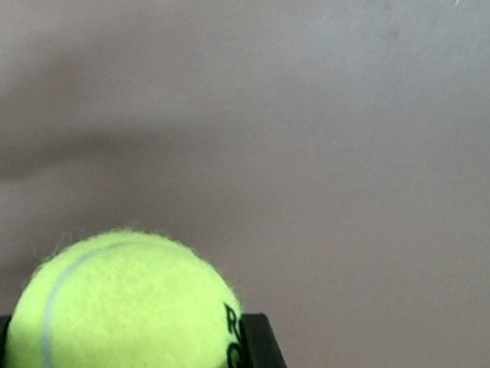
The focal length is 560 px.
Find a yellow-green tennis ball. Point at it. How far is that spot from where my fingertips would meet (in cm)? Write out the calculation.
Where the fingertips would meet: pixel (126, 336), depth ≈ 16.4 cm
Yellow-green tennis ball: pixel (122, 348), depth ≈ 12.9 cm
Ahead = object depth - fingertip depth = 12.9 - 16.4 = -3.5 cm
Right of the fingertips ≈ 0.2 cm
Down from the fingertips ≈ -1.0 cm
Distance = √(ahead² + right² + down²) = √((-3.5)² + 0.2² + (-1.0)²) = 3.6 cm
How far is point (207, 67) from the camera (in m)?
0.506
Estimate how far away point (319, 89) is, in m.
0.494
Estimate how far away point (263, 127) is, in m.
0.504
